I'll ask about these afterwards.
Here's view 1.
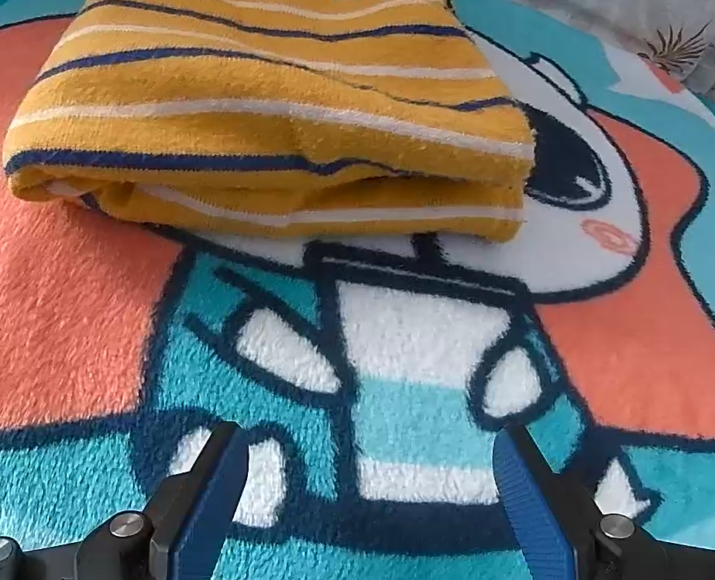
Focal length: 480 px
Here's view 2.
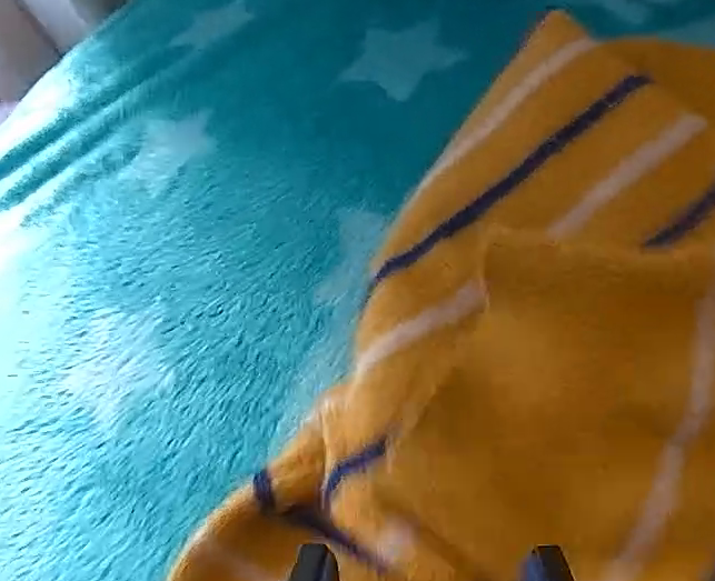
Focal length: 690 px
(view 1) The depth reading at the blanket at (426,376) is 165 millimeters.
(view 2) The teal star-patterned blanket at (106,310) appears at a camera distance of 279 millimeters.
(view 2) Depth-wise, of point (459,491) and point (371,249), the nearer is point (459,491).
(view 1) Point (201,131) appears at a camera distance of 142 millimeters.
